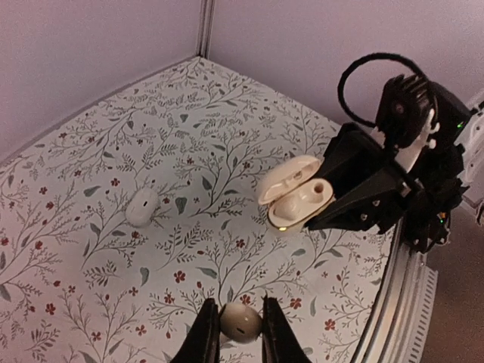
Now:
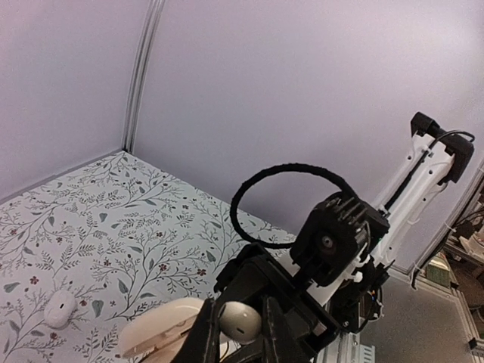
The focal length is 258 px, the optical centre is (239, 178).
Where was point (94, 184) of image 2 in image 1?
[172, 88]
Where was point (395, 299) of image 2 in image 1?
[461, 229]
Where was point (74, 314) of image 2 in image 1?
[157, 212]
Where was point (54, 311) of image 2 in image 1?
[136, 209]
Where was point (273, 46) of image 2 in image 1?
out of view
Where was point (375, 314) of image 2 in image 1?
[442, 239]
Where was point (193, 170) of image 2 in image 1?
[272, 74]
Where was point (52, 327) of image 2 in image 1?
[134, 225]
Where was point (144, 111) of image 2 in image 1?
[218, 17]
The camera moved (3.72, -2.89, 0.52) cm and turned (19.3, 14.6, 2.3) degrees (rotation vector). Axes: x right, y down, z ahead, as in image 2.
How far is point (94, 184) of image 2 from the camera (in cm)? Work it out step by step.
Same point in image 1: (172, 88)
Lens distortion: too large to triangulate
Estimated depth ≈ 59.1 cm
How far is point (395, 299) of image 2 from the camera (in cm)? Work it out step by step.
Same point in image 1: (461, 229)
Lens distortion: too large to triangulate
Estimated depth ≈ 54.0 cm
